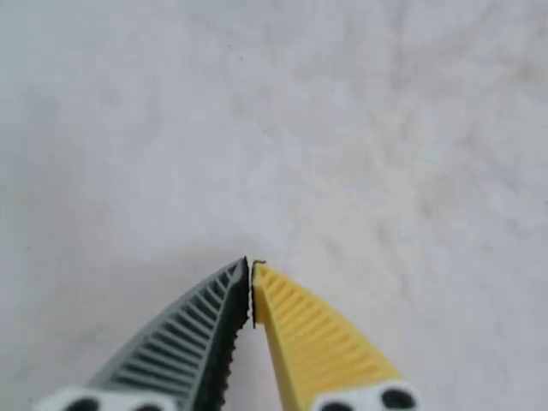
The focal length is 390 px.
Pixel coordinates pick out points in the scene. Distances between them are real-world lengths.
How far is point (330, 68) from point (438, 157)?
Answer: ~5.4 centimeters
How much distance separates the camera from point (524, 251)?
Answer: ~13.6 centimeters
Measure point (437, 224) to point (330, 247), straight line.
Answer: ~3.9 centimeters
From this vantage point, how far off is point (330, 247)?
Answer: ~14.1 centimeters
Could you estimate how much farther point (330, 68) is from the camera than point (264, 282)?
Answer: ~3.5 centimeters
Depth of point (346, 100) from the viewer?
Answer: ~15.0 centimeters
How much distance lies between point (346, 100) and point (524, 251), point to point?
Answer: ~8.4 centimeters
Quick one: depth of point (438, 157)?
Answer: ~14.3 centimeters
